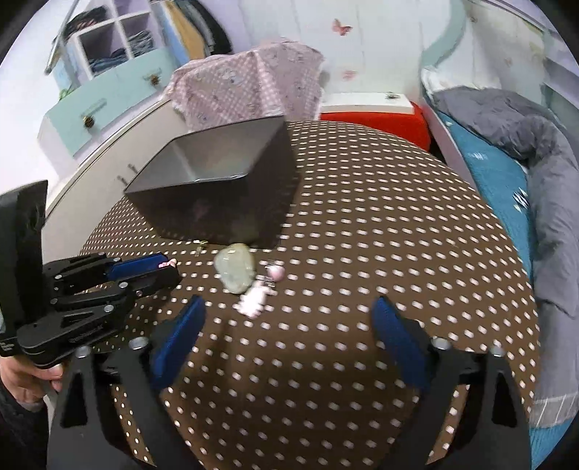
The distance between the camera and pixel x=192, y=327 comes out to 9.0 centimeters.
From the lens, pixel x=344, y=80 is about 122.7 centimeters away.
As far as I can tell, pixel x=402, y=135 is 110.5 centimeters from the camera.
The range from the camera to pixel x=199, y=268 is 17.6 centimeters.
